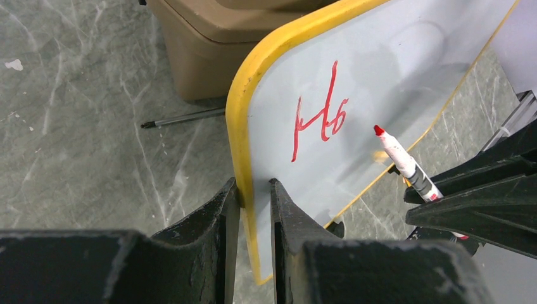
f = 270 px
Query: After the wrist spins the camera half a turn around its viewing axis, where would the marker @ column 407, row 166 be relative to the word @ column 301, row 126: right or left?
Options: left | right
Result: left
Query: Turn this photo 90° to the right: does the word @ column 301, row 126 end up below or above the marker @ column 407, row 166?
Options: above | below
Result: above
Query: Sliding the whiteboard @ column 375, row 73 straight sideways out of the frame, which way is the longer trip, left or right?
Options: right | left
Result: left
